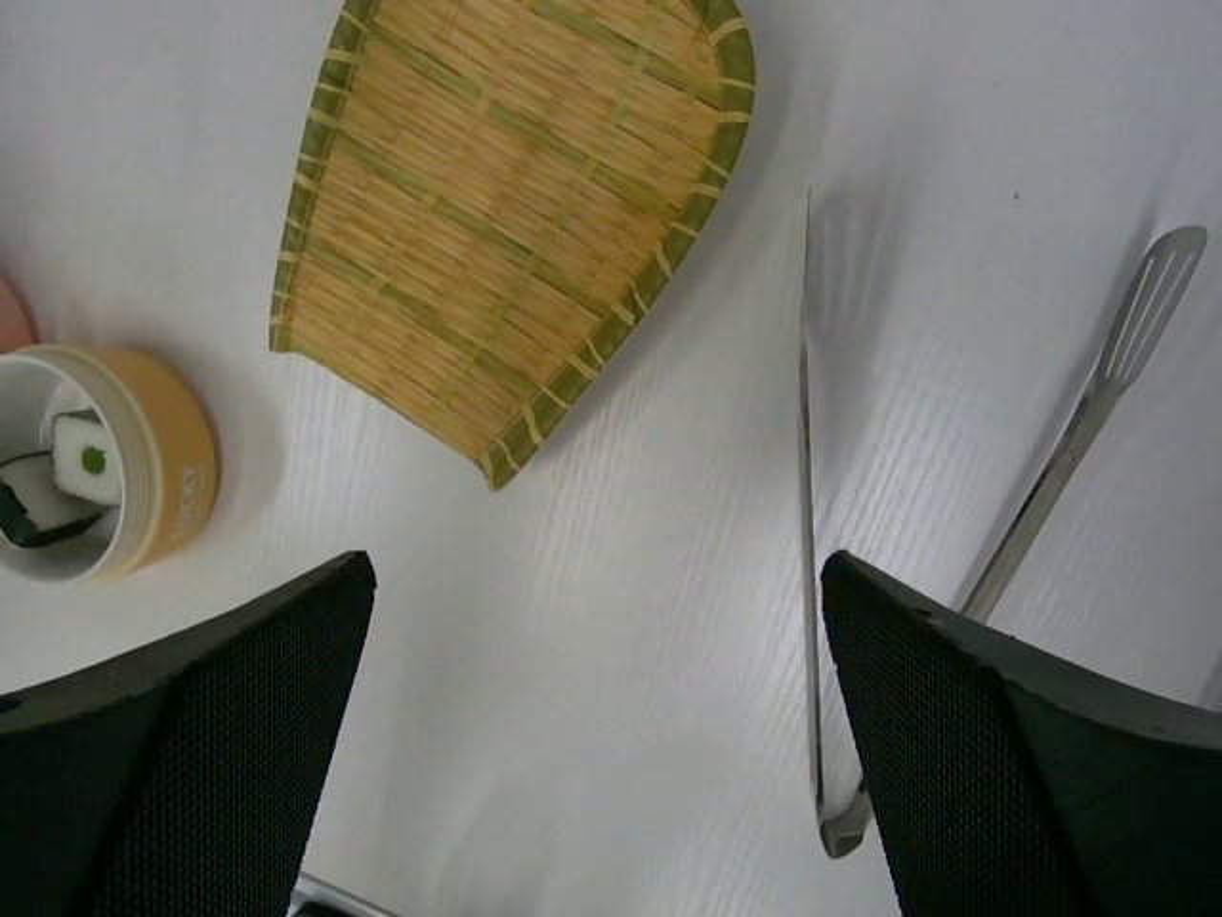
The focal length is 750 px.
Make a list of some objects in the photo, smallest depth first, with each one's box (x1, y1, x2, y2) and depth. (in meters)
1. metal slotted spatula: [804, 225, 1207, 858], 0.272 m
2. woven bamboo tray: [271, 0, 754, 489], 0.316 m
3. orange and white cup: [0, 346, 220, 583], 0.344 m
4. pink round object: [0, 277, 34, 353], 0.383 m

